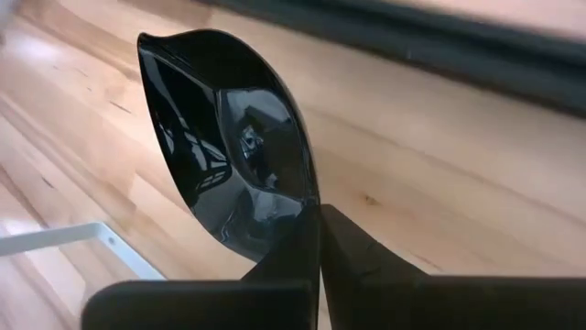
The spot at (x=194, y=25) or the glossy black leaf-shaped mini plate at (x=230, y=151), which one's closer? The glossy black leaf-shaped mini plate at (x=230, y=151)
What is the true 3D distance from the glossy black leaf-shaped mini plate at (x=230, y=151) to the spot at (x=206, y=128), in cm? Around 1.4 centimeters
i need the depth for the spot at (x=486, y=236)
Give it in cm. Around 12.1 centimeters
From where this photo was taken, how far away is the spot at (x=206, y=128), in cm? Around 12.9 centimeters
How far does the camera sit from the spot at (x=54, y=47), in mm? Around 285 millimeters
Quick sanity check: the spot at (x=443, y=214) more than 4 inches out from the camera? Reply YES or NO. YES
